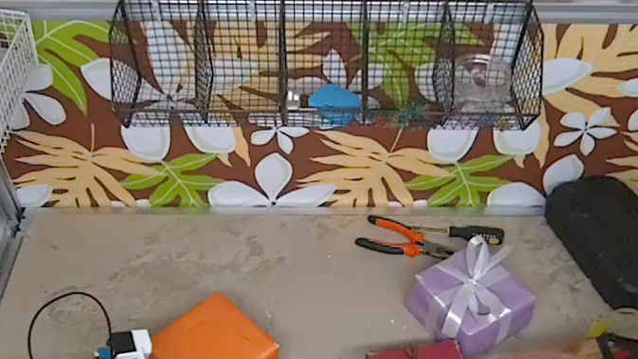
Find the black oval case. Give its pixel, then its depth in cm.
(637, 260), 108.9 cm
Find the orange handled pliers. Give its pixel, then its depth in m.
(418, 246), 1.160 m
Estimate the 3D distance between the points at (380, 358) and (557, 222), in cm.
45.2
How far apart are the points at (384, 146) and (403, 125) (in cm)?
21.5
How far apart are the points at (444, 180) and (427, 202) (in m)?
0.057
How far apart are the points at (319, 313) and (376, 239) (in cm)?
18.0
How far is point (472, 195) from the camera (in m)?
1.252
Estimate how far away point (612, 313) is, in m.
1.084
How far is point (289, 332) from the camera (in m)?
1.082
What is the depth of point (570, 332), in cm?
109.1
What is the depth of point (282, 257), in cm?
117.2
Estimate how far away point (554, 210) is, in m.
1.189
